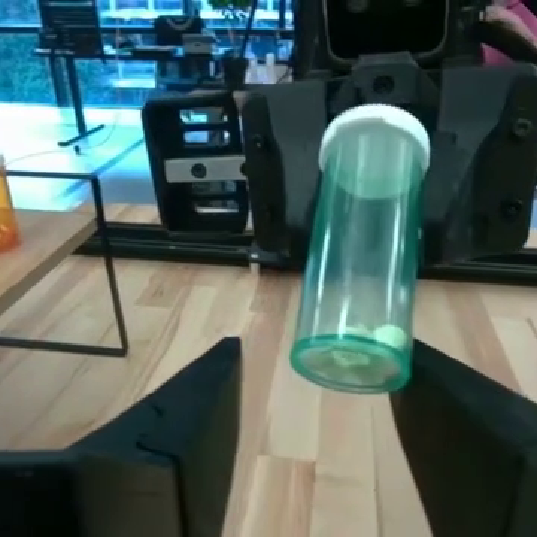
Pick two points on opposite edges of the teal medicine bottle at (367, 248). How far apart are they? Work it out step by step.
Real size ≈ 2.1 cm
Opposite edges: (310, 242), (418, 254)
Apparent size = √((418 - 310)² + (254 - 242)²) = 109 px
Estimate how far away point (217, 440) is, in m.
0.077
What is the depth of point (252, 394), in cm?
42.7
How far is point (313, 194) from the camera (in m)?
0.116
